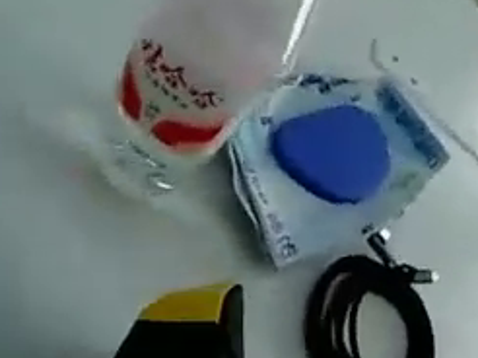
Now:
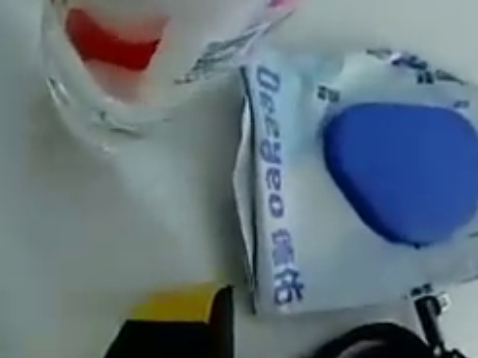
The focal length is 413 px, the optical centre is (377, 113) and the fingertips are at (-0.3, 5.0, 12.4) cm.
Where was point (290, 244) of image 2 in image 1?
[277, 219]
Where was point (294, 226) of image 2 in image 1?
[276, 208]
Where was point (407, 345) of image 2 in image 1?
[369, 269]
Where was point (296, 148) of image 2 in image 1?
[259, 160]
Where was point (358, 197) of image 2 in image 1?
[306, 180]
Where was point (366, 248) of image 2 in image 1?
[321, 210]
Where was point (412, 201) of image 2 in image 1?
[342, 173]
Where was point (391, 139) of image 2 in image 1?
[316, 137]
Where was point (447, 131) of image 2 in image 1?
[351, 120]
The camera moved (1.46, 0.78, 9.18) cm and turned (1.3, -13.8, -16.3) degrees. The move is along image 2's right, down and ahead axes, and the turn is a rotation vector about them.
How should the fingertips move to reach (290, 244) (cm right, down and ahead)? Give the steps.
Match in image 1: (277, 219)
Lens distortion: too large to triangulate
Depth ≈ 15.1 cm
Right of the camera ≈ -3.3 cm
Down from the camera ≈ 5.0 cm
From the fingertips = (right, down, depth) - fingertips = (-3.3, 5.0, 15.1) - (-0.3, 5.0, 12.4) = (-3.0, 0.0, 2.7) cm
Between the fingers? no
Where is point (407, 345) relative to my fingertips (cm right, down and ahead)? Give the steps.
Match in image 1: (369, 269)
Lens distortion: too large to triangulate
Depth ≈ 16.1 cm
Right of the camera ≈ 1.3 cm
Down from the camera ≈ 10.2 cm
From the fingertips = (right, down, depth) - fingertips = (1.3, 10.2, 16.1) - (-0.3, 5.0, 12.4) = (1.6, 5.2, 3.7) cm
Between the fingers? no
